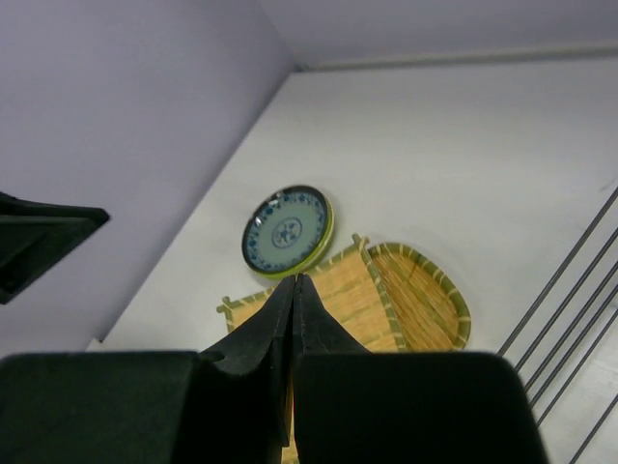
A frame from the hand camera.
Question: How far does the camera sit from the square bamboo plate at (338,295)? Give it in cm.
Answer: It's about 44.5 cm away.

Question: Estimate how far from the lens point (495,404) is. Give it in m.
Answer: 0.030 m or so.

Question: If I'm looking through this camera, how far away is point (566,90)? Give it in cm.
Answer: The camera is 47.7 cm from point (566,90).

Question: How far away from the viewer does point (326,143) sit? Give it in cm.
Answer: Roughly 67.0 cm from the viewpoint.

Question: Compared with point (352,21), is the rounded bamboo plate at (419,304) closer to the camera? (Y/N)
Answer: Y

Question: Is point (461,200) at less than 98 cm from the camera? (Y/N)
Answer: Y

